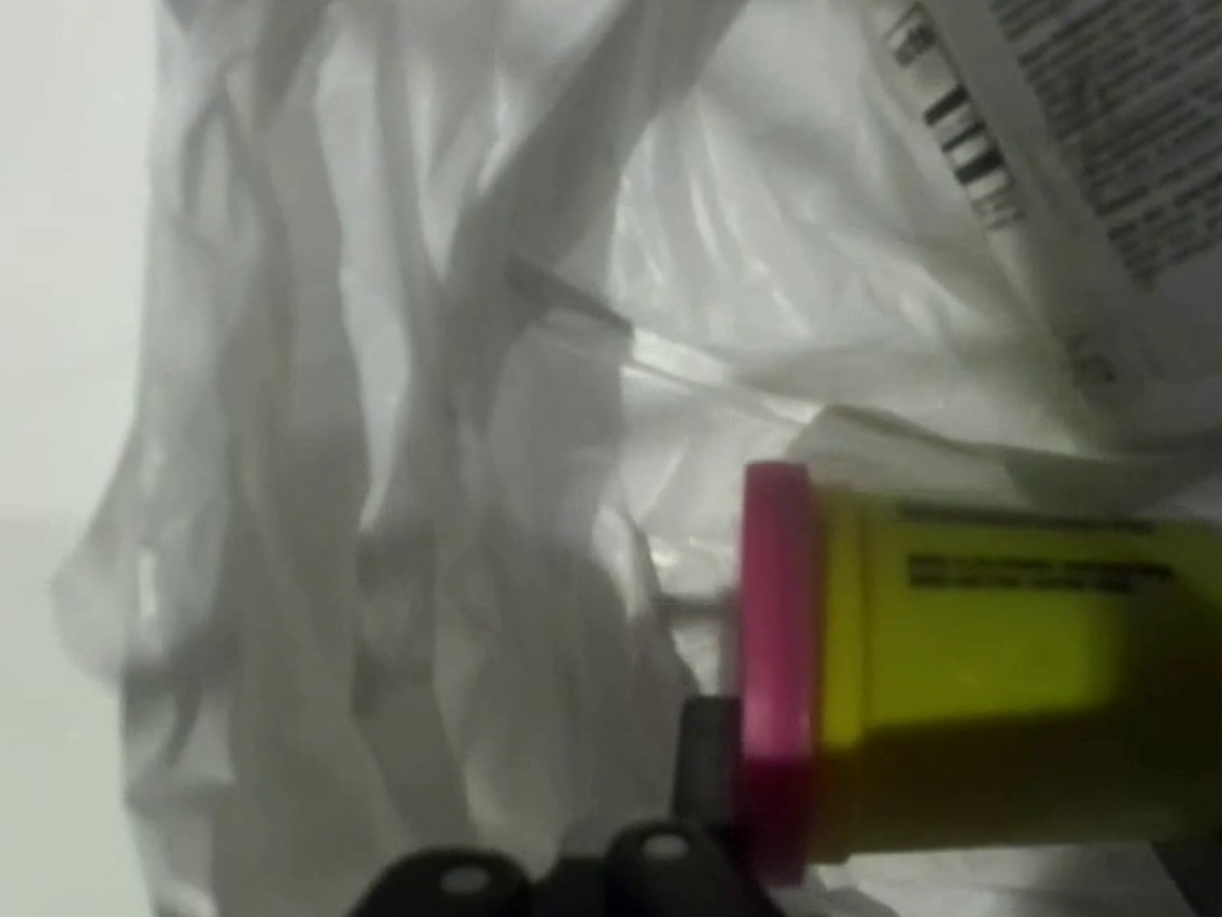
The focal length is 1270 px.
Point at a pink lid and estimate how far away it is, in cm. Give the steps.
Pixel: (781, 573)
Edges: (775, 877), (782, 462)
Apparent span = √((782 − 775)² + (877 − 462)²) = 415 px
Physical span ≈ 4.6 cm
Depth = focal length × physical span ÷ apparent span = 1270 × 4.6 ÷ 415 = 14.1 cm
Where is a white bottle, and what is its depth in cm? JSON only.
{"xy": [1207, 122], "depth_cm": 10.5}
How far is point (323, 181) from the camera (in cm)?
17.0
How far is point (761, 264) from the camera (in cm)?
16.0
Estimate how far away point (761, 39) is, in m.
0.146
